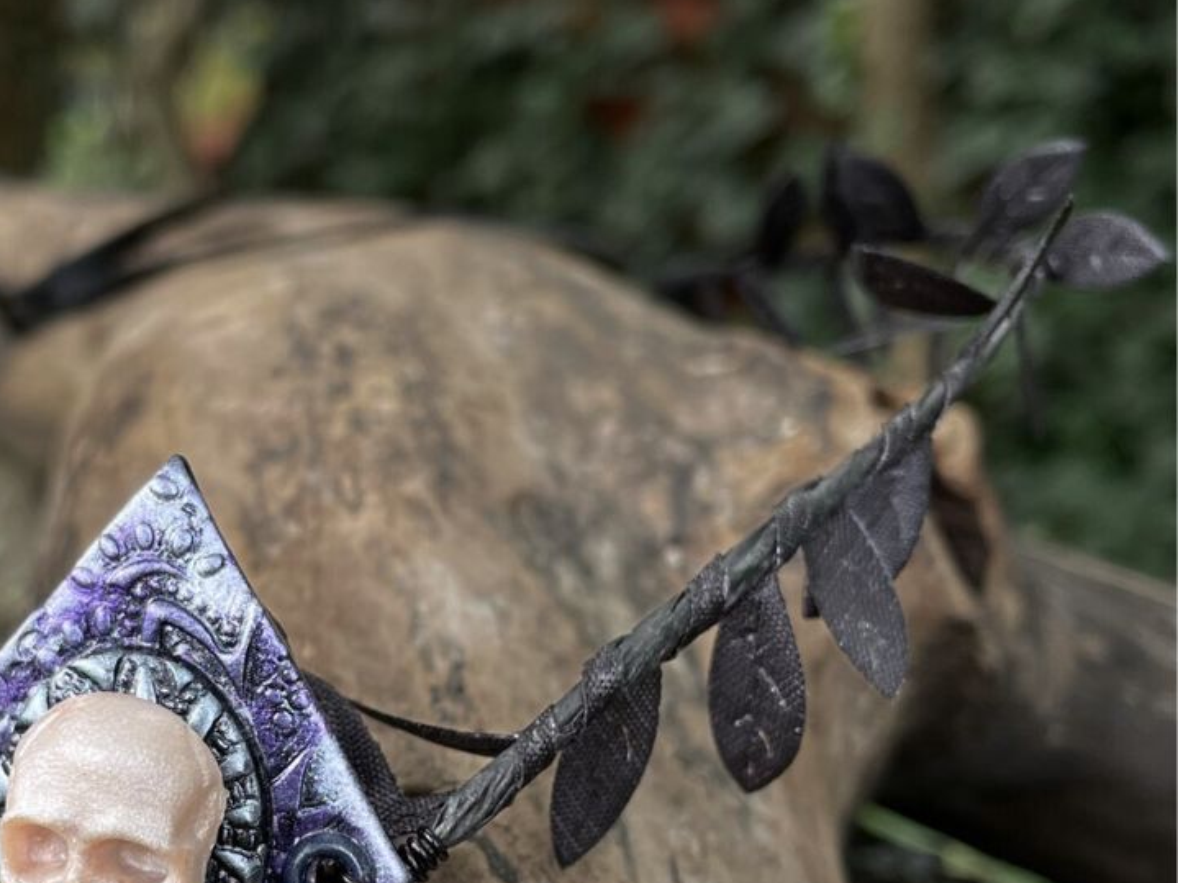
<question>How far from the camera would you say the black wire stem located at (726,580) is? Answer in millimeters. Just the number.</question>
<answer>174</answer>
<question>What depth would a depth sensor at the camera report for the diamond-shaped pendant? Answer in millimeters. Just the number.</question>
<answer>171</answer>
